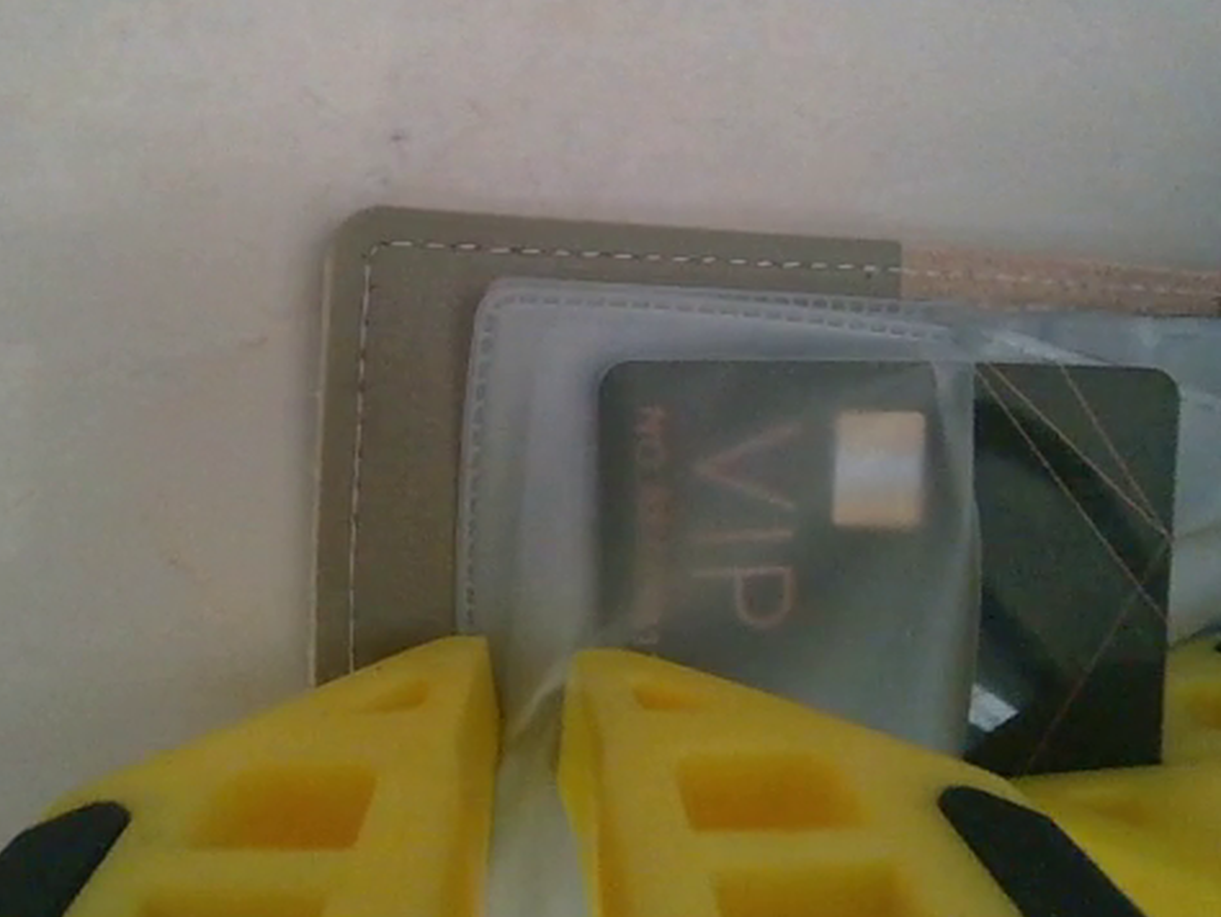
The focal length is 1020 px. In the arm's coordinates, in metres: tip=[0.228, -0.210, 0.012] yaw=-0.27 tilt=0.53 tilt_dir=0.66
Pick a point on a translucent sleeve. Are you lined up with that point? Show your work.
Translucent sleeve: at (529, 446)
Going straight down, the gripper lands at: (533, 692)
Gap right in the picture ≈ -0.001 m
Gap up in the picture ≈ 0.024 m
Picture right, in the arm's axes = (cos(yaw), sin(yaw)) = (cos(-0.27), sin(-0.27)) = (0.964, -0.267)
Picture up, in the arm's axes = (-sin(yaw), cos(yaw)) = (0.267, 0.964)
Move = gap right × picture right + gap up × picture up = -0.001 × (0.964, -0.267) + 0.024 × (0.267, 0.964) = (0.005, 0.023) m
New position = tip + move = (0.228, -0.210) + (0.005, 0.023) = (0.233, -0.187) m
Distance to move = √(0.005² + 0.023²) = 0.024 m
Lined up (within 0.02 m)? 0.024 ≥ 0.02, so no
